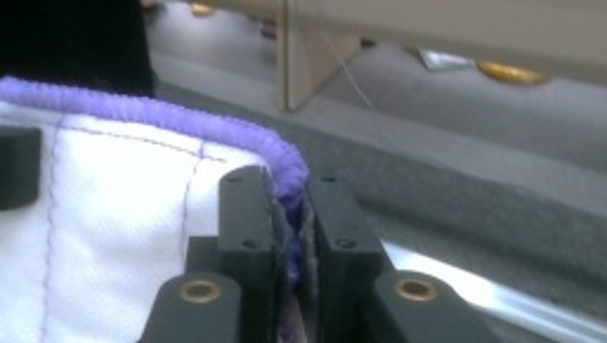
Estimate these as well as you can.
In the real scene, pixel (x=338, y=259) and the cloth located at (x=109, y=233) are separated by 0.07 m, point to point.
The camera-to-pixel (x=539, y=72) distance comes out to 1.39 m.
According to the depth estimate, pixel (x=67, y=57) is 1.24 m from the camera.
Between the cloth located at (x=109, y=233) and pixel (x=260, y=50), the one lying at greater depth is pixel (x=260, y=50).
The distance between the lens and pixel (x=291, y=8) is 1.58 m.
